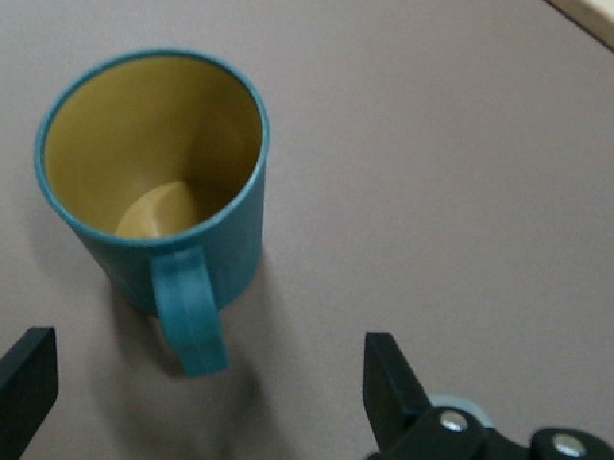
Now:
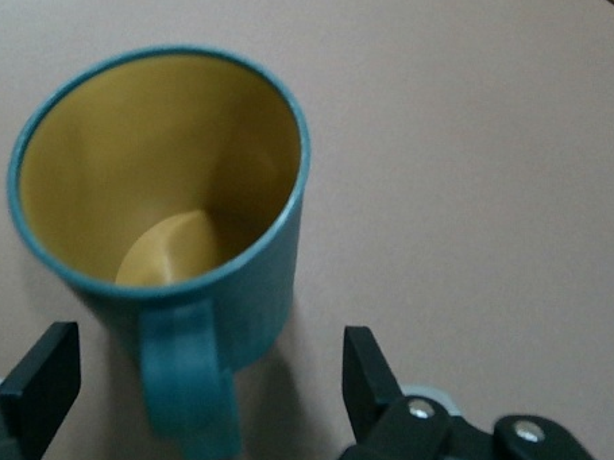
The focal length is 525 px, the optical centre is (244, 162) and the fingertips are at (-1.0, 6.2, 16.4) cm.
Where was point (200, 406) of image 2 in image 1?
[203, 327]
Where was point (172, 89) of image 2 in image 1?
[156, 84]
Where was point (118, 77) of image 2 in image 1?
[113, 76]
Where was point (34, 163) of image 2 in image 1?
[53, 150]
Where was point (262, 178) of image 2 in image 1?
[231, 151]
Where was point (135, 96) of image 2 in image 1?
[127, 90]
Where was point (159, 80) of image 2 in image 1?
[146, 76]
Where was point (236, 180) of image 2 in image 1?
[210, 153]
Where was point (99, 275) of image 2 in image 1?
[106, 232]
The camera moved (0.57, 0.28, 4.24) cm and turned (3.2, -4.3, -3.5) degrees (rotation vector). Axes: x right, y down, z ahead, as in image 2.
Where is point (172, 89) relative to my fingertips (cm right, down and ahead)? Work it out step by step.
Same point in image 1: (156, 84)
Lens distortion: small
With the camera's turn undone = (156, 84) rotated by (-3.2, 4.3, 3.5) degrees = (200, 110)
Shift in x = 200 - 172 = 28 px
Pixels from centre = 200 - 244 = -44 px
Depth = (focal length × move right - pixels from centre × move ahead) / shift = (525 × 0.57 - (-44) × 4.24) / 28 = (299.25 - (-186.56)) / 28 = 485.81 / 28 = 17.4 cm
Right of the camera = (x - centre x) × depth / focal length = (172 - 244) × 17.4 / 525 = -2.4 cm
Down from the camera = (y - centre y) × depth / focal length = (89 - 162) × 17.4 / 525 = -2.4 cm
From the fingertips = (right, down, depth) - fingertips = (-2.4, -2.4, 17.4) - (-1.0, 6.2, 16.4) = (-1.4, -8.6, 1.0) cm
Would the fingertips close on that exact spot? no
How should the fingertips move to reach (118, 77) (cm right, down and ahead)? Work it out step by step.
Same point in image 1: (113, 76)
Lens distortion: small
With the camera's turn undone = (113, 76) rotated by (-3.2, 4.3, 3.5) degrees = (159, 100)
Shift in x = 159 - 118 = 41 px
Pixels from centre = 159 - 244 = -85 px
Depth = (focal length × move right - pixels from centre × move ahead) / shift = (525 × 0.57 - (-85) × 4.24) / 41 = (299.25 - (-360.4)) / 41 = 659.65 / 41 = 16.1 cm
Right of the camera = (x - centre x) × depth / focal length = (118 - 244) × 16.1 / 525 = -3.9 cm
Down from the camera = (y - centre y) × depth / focal length = (77 - 162) × 16.1 / 525 = -2.6 cm
From the fingertips = (right, down, depth) - fingertips = (-3.9, -2.6, 16.1) - (-1.0, 6.2, 16.4) = (-2.9, -8.8, -0.3) cm
Would the fingertips close on that exact spot? no
